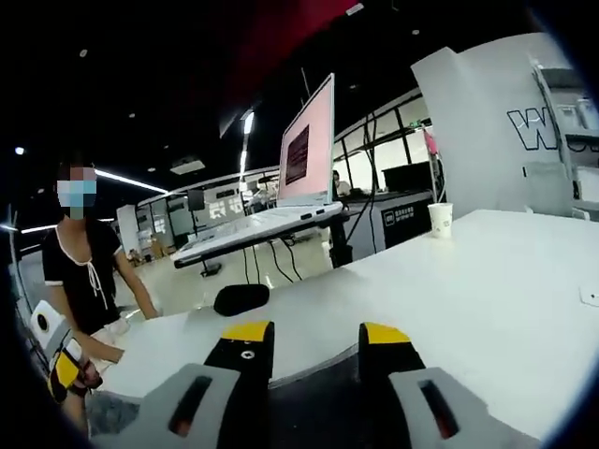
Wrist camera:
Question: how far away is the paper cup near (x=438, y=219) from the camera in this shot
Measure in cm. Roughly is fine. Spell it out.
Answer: Forty-two centimetres.

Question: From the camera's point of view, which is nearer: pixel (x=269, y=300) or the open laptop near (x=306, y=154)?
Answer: Pixel (x=269, y=300).

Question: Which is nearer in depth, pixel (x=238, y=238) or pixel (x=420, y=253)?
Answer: Pixel (x=238, y=238).

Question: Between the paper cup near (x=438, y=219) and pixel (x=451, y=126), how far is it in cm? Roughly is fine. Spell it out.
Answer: Two hundred eighteen centimetres.

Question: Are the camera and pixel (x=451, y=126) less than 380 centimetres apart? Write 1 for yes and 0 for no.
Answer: 1

